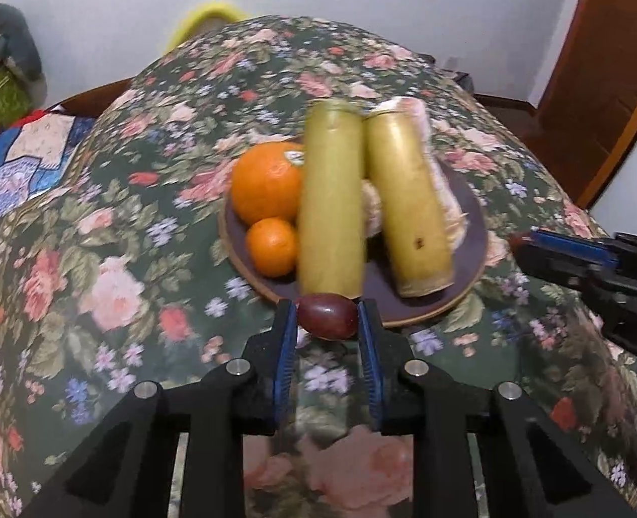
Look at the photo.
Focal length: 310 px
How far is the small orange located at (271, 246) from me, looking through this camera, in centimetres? 17 centimetres
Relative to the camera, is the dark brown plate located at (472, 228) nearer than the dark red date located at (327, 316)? no
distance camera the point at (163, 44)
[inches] 39 inches
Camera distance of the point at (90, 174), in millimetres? 224 millimetres
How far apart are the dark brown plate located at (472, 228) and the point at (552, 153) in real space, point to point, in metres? 1.96 metres
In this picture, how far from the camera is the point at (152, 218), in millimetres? 207 millimetres
